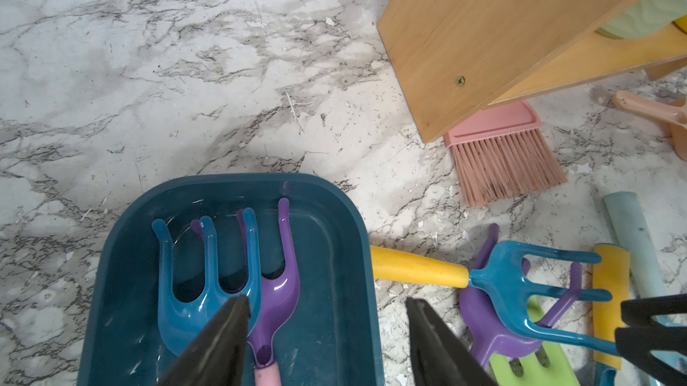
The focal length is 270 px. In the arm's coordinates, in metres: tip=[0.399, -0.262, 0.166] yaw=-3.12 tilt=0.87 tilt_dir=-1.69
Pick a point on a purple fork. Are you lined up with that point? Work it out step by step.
Purple fork: at (493, 338)
Spot straight below the gripper: (300, 292)
Offset right in the picture ≈ 0.160 m
Offset up in the picture ≈ -0.034 m
Picture right, in the arm's axes = (cos(yaw), sin(yaw)) = (cos(-3.12), sin(-3.12)) = (-1.000, -0.022)
Picture up, in the arm's axes = (-sin(yaw), cos(yaw)) = (0.022, -1.000)
Move = offset right × picture right + offset up × picture up = 0.160 × (-1.000, -0.022) + (-0.034) × (0.022, -1.000) = (-0.161, 0.030) m
Goal = tip + move = (0.399, -0.262) + (-0.161, 0.030) = (0.238, -0.232) m
Distance to move = √((-0.161)² + 0.030²) = 0.164 m
Lined up (within 0.02 m)? 0.164 ≥ 0.02, so no
